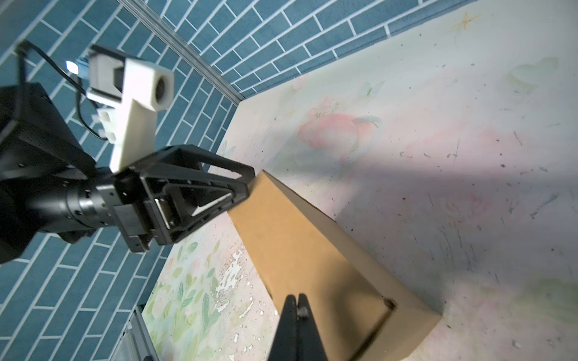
(1) Depth comparison between the surface at x=145, y=25 and the surface at x=497, y=162: which is farther?
Solution: the surface at x=145, y=25
(2) Based on this photo, what's the distance between the surface at x=497, y=162 and the surface at x=522, y=77? Round it.
Solution: 4 inches
(3) Which of the surface at x=392, y=167 and the surface at x=253, y=14 is the camera farther from?
Solution: the surface at x=253, y=14
(4) Please tell me the depth of the surface at x=497, y=165 as seen from the camera. Round it.
Solution: 8 inches
(5) Need depth of the surface at x=125, y=164 from the camera. Round it.
Solution: 7 inches
(6) Find the depth of the surface at x=522, y=77. Round it.
Solution: 9 inches
(7) Report the point-to-point distance between the surface at x=125, y=164 and the surface at x=253, y=14. Round it.
Solution: 19 inches
